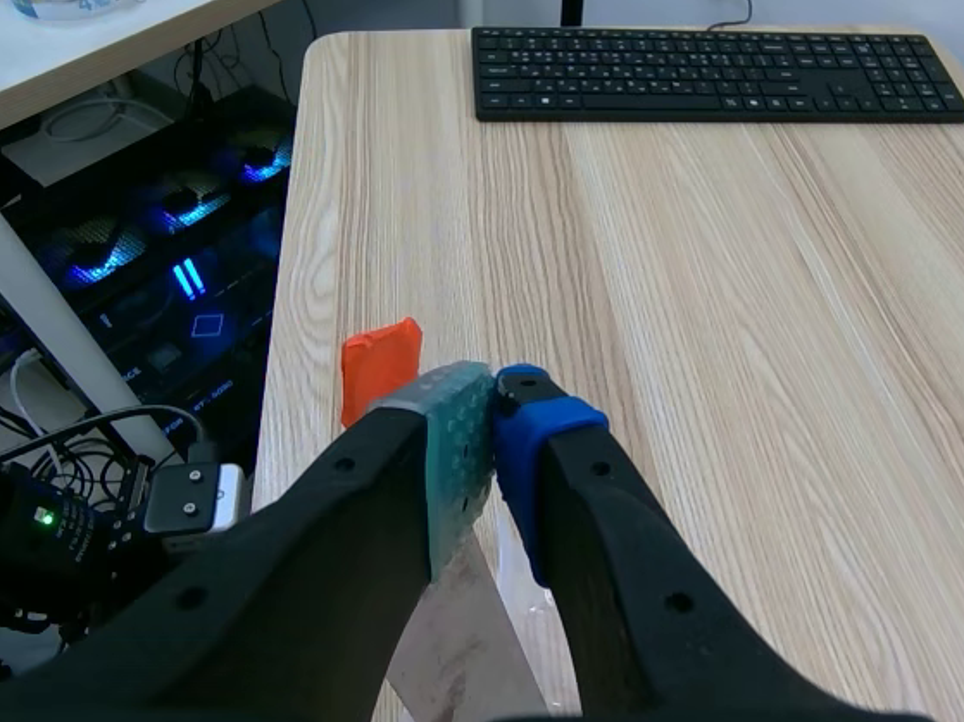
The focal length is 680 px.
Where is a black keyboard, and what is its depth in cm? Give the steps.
Position in the image: (535, 73)
Edges: (474, 73), (950, 79)
Span in pixels = √((950 − 474)² + (79 − 73)²) = 476 px
Real span ≈ 40.5 cm
Depth = focal length × real span / span in pixels = 680 × 40.5 / 476 = 57.9 cm
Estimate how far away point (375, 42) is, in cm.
58.0
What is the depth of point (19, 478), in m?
0.314
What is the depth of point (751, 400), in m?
0.379
